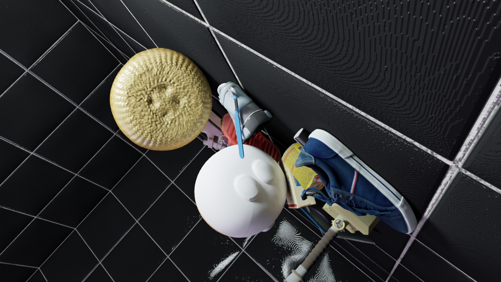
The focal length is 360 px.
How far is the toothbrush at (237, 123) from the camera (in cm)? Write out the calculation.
Edge pixels: (233, 95), (241, 158)
True size across the view ≈ 15.7 cm
Size in the image = sqrt((241 - 233)^2 + (158 - 95)^2) = 64 px
Distance from the camera = focal length * true size / size in the image = 360 * 15.7 / 64 = 88.3 cm
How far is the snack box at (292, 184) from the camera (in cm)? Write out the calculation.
Edge pixels: (282, 161), (294, 208)
True size across the view ≈ 14.4 cm
Size in the image = sqrt((294 - 282)^2 + (208 - 161)^2) = 49 px
Distance from the camera = focal length * true size / size in the image = 360 * 14.4 / 49 = 105.8 cm
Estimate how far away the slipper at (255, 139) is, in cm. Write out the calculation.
Edge pixels: (221, 125), (280, 158)
True size across the view ≈ 22.1 cm
Size in the image = sqrt((280 - 221)^2 + (158 - 125)^2) = 68 px
Distance from the camera = focal length * true size / size in the image = 360 * 22.1 / 68 = 117.0 cm
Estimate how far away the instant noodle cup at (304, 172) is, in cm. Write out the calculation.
Edge pixels: (293, 143), (320, 189)
True size across the view ≈ 13.4 cm
Size in the image = sqrt((320 - 293)^2 + (189 - 143)^2) = 53 px
Distance from the camera = focal length * true size / size in the image = 360 * 13.4 / 53 = 91.0 cm
